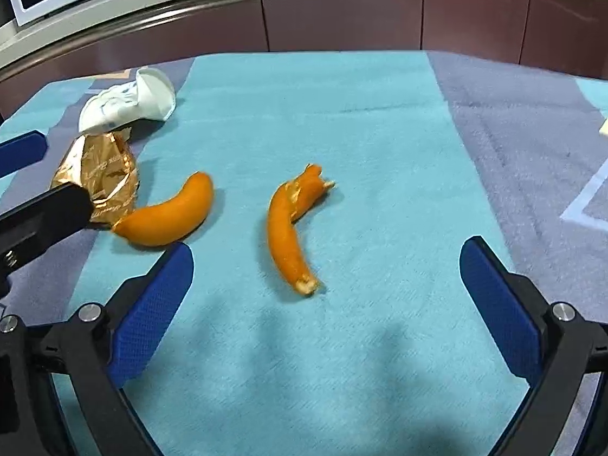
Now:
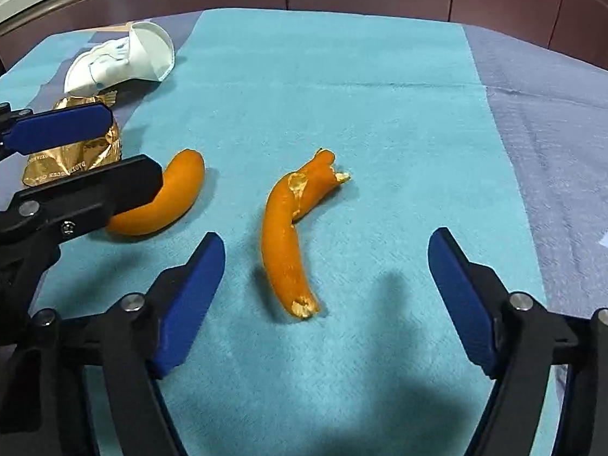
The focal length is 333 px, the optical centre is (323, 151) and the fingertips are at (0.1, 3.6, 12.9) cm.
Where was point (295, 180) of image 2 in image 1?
[291, 189]
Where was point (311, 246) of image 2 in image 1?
[309, 240]
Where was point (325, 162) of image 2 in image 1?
[314, 174]
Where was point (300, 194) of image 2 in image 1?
[295, 199]
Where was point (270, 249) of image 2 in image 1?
[275, 241]
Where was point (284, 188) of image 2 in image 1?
[282, 196]
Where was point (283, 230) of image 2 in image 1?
[284, 228]
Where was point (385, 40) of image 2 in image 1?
[359, 72]
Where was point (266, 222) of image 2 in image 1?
[270, 223]
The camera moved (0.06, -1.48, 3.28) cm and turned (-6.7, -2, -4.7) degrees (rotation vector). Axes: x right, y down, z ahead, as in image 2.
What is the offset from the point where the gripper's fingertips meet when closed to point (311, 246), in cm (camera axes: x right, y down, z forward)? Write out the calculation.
Match in image 1: (309, 240)
Lens distortion: small
With the camera's turn undone = (309, 240) rotated by (6.7, 2, 4.7) degrees = (315, 198)
Parallax in y = 198 - 246 = -48 px
Pixels from centre = 198 - 151 = 47 px
Depth = (focal length * move down - pixels from centre * move ahead) / parallax = (333 * (-1.48) - 47 * 3.28) / (-48) = (-492.84 - 154.16) / (-48) = -647 / (-48) = 13.5 cm
Right of the camera = (x - centre x) * depth / focal length = (311 - 323) * 13.5 / 333 = -0.5 cm
Down from the camera = (y - centre y) * depth / focal length = (246 - 151) * 13.5 / 333 = 3.9 cm
Offset = (right, down, depth) - fingertips = (-0.5, 3.9, 13.5) - (0.1, 3.6, 12.9) = (-0.6, 0.3, 0.6) cm
Between the fingers? yes
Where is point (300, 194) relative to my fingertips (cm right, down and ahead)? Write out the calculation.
Match in image 1: (295, 199)
Lens distortion: small
With the camera's turn undone = (295, 199) rotated by (6.7, 2, 4.7) degrees = (305, 158)
Parallax in y = 158 - 194 = -36 px
Pixels from centre = 158 - 151 = 7 px
Depth = (focal length * move down - pixels from centre * move ahead) / parallax = (333 * (-1.48) - 7 * 3.28) / (-36) = (-492.84 - 22.96) / (-36) = -515.8 / (-36) = 14.3 cm
Right of the camera = (x - centre x) * depth / focal length = (300 - 323) * 14.3 / 333 = -1.0 cm
Down from the camera = (y - centre y) * depth / focal length = (194 - 151) * 14.3 / 333 = 1.8 cm
Offset = (right, down, depth) - fingertips = (-1.0, 1.8, 14.3) - (0.1, 3.6, 12.9) = (-1.1, -1.8, 1.4) cm
Between the fingers? no
